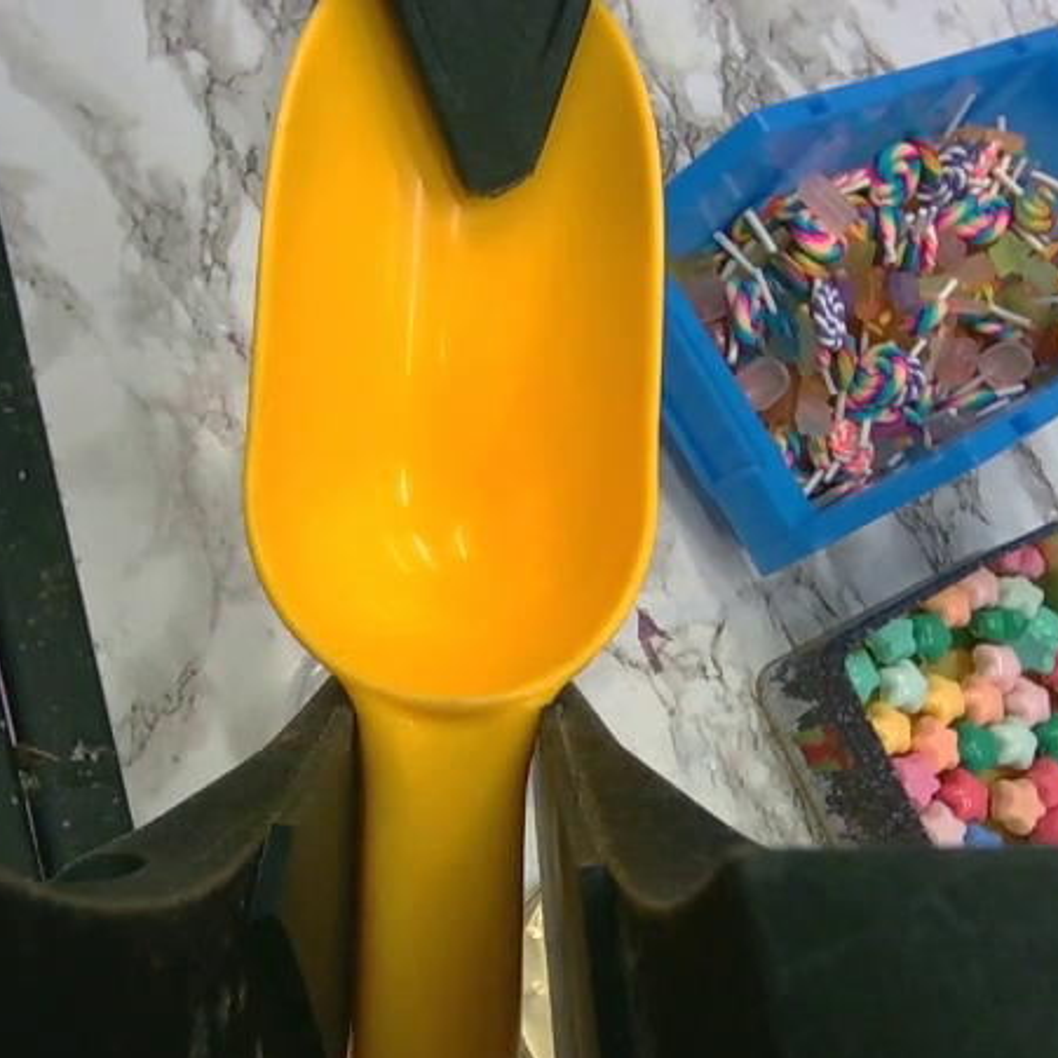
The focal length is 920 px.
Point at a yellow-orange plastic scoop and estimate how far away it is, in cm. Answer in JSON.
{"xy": [453, 409], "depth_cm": 14.5}
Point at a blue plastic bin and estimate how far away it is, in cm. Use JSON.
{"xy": [1033, 80], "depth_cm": 42.0}
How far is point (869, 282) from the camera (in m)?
0.397
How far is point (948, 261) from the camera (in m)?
0.422
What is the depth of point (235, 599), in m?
0.334
